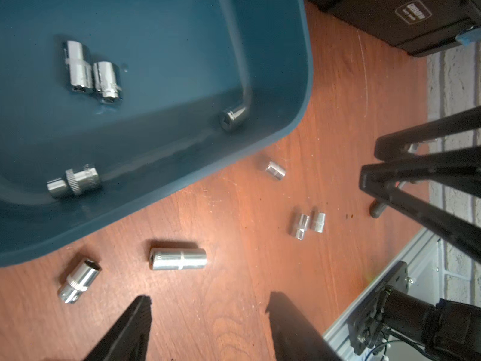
**Question:** If a robot used the short socket at (303, 221)'s position as its estimate of where the silver socket at (81, 279) is, which way would that estimate be off in the image, right or left?
**Answer:** right

**Question:** Which side of the silver socket at (81, 279), left or right from the camera's view, is nearer to the short socket at (303, 221) for a hand to reach in?
**Answer:** right

**Question:** If a waterline drawn on the image rose steadily from its bottom edge, which of the silver socket at (81, 279) or the short socket at (303, 221) would it reach first?
**Answer:** the silver socket

